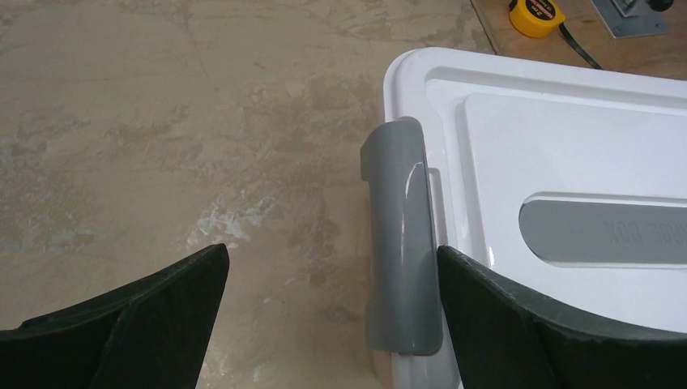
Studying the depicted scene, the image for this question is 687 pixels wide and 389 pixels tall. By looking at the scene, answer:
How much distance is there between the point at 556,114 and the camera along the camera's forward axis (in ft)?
0.62

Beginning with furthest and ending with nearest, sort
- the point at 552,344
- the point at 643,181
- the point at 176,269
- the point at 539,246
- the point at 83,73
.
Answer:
the point at 83,73 > the point at 643,181 > the point at 539,246 > the point at 176,269 > the point at 552,344

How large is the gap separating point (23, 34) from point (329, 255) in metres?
0.35

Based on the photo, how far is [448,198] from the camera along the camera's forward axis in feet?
0.51

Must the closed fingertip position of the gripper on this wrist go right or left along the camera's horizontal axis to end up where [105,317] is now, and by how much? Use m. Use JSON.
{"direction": "left", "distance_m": 0.045}

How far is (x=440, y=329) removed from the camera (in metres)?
0.13

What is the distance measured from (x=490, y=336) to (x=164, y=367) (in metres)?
0.09

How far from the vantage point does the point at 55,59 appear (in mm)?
316

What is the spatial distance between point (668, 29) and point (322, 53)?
48.2cm

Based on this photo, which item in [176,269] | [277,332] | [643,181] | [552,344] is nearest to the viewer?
[552,344]

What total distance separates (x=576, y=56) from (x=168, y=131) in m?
0.47

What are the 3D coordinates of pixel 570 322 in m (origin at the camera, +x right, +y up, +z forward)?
(0.045, -0.026, 0.070)

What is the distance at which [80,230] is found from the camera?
0.888 ft

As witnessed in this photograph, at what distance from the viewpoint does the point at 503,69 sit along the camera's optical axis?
18.8 centimetres

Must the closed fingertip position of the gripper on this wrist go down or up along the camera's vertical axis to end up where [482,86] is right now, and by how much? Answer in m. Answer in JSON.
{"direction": "up", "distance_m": 0.084}

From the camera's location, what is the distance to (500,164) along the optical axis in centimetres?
17.1

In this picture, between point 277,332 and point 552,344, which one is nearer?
point 552,344

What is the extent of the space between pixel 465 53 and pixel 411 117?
2.30 inches

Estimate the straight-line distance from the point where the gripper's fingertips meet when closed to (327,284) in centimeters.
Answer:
15.0

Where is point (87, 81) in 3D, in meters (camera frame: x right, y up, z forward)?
(-0.236, 0.104, 0.314)

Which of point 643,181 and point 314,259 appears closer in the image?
point 643,181

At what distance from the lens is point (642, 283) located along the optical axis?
0.535 ft

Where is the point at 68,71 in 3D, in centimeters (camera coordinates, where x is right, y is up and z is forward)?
(-25.4, 11.3, 31.4)

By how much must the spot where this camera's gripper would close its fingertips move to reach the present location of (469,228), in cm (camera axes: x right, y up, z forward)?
(6.3, 0.9, 1.2)

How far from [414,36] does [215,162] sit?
0.27 m

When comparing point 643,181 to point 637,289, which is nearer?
point 637,289

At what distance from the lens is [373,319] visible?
134 mm
